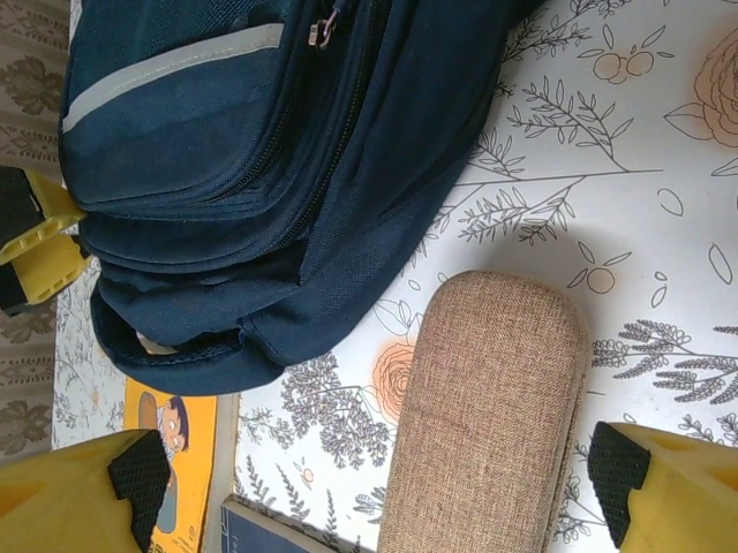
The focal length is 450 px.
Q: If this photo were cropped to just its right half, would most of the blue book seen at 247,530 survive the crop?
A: No
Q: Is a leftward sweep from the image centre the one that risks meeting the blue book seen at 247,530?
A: Yes
